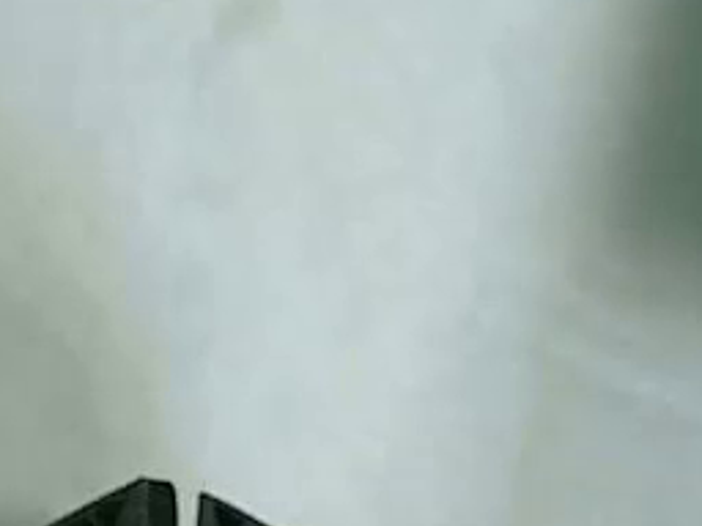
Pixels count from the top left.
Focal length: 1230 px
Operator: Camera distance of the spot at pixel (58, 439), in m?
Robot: 0.134 m
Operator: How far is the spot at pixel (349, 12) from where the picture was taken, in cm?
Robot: 14.5 cm
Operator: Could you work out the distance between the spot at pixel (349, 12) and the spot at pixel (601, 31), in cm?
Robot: 3.0 cm
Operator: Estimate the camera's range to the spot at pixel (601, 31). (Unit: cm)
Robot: 15.1 cm
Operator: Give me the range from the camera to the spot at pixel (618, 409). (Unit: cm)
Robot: 14.9 cm
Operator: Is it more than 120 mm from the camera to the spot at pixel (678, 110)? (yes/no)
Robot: yes
